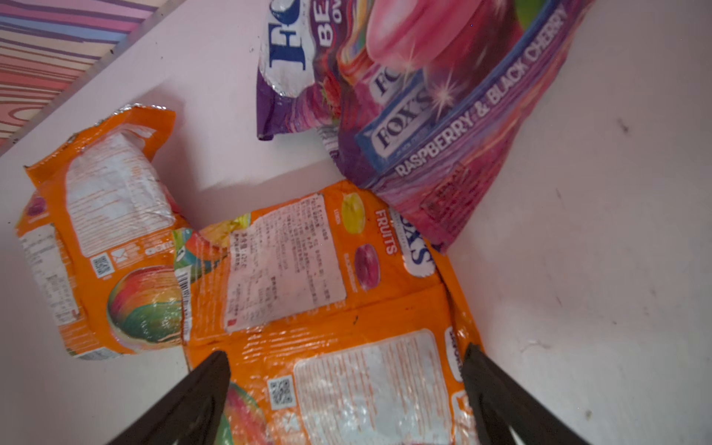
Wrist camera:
The gap from the gripper tips to the orange pouch @ [100, 218] is around 0.159 meters.
The fingertips would draw level with the bag @ [416, 82] after a forward move of 0.037 meters.
The side offset from the fingertips to the bag @ [416, 82] works out to 0.028 meters to the right.
Per the wrist feed, pointing the jaws at the bag @ [416, 82] needs a move up.
